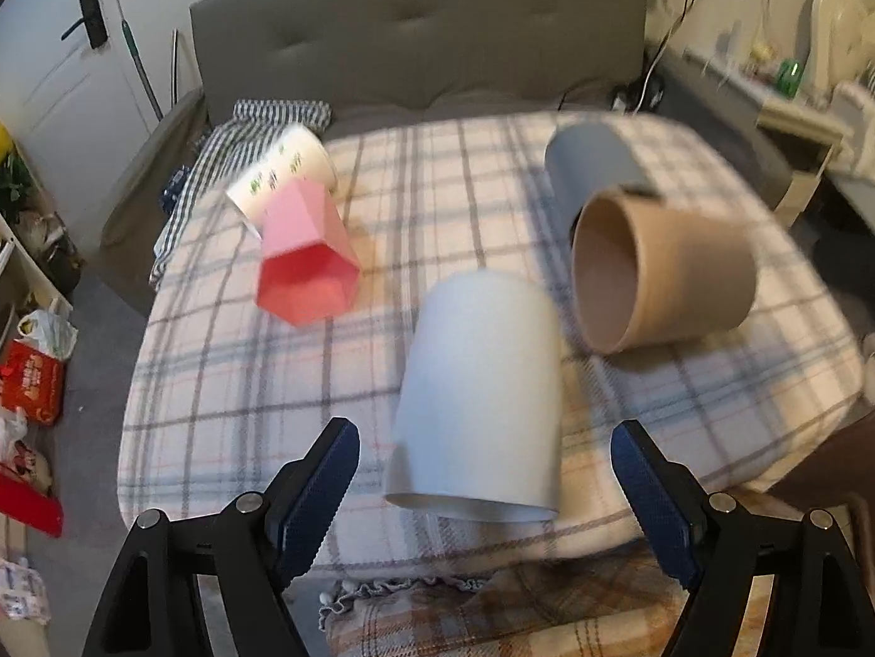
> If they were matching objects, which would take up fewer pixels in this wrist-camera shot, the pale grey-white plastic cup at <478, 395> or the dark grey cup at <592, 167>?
the dark grey cup
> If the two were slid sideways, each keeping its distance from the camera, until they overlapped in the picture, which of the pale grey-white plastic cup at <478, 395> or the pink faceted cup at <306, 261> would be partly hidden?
the pink faceted cup
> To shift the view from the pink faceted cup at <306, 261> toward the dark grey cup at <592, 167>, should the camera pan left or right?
right
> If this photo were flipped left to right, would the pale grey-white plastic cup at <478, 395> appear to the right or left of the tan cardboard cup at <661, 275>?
right
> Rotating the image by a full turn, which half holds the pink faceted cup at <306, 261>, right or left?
left
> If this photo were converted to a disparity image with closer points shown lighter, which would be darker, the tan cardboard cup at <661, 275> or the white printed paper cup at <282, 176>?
the white printed paper cup
